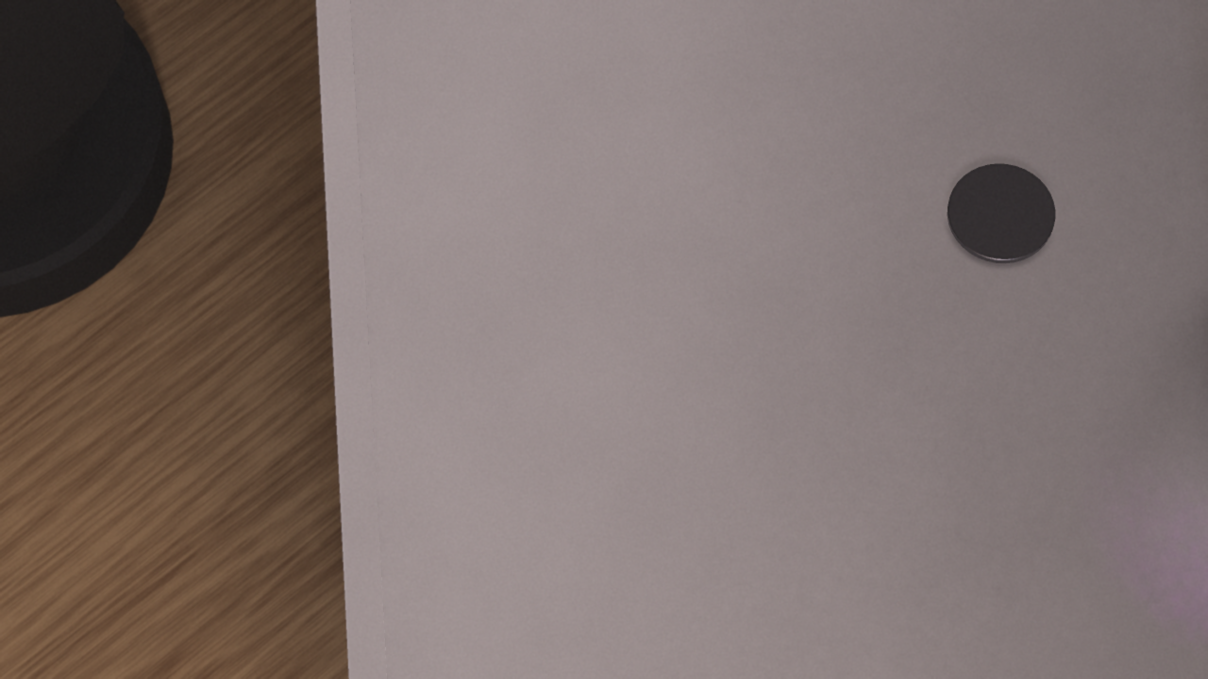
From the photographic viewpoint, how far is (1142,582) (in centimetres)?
60.9

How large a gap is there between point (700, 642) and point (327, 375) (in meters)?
0.475

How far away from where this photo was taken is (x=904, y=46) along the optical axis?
662mm

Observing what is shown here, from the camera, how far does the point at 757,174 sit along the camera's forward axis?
64.9 cm

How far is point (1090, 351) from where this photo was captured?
2.068 feet

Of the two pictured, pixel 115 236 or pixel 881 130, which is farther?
pixel 115 236

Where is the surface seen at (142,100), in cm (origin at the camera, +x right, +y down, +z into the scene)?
(-17.9, -9.3, 106.7)

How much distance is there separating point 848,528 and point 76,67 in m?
0.446

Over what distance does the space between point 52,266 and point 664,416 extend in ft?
1.562

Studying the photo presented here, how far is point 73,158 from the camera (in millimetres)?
1058

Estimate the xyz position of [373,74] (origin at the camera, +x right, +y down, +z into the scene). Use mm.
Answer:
(-56, -64, 661)

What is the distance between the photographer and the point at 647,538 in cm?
61.4

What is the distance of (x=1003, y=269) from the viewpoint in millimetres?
639

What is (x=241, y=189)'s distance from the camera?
1091 millimetres

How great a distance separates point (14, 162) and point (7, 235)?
6.3cm

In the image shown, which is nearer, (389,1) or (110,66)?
(389,1)

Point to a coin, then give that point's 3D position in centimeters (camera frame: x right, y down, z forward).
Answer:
[1001, 213], at (9.3, -2.9, 64.2)

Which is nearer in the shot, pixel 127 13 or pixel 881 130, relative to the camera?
pixel 881 130
